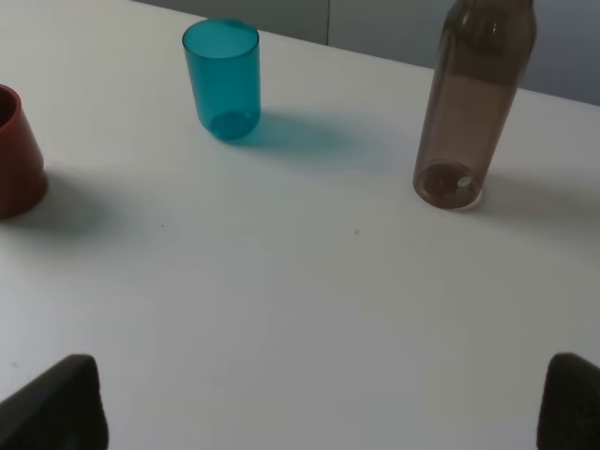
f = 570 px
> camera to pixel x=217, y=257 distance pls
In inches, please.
approx. 17.1 inches
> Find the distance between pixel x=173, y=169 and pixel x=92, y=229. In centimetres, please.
approx. 8.9 centimetres
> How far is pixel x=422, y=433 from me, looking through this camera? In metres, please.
approx. 0.347 metres
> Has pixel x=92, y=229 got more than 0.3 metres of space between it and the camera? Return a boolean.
true
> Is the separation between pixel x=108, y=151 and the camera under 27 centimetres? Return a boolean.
false
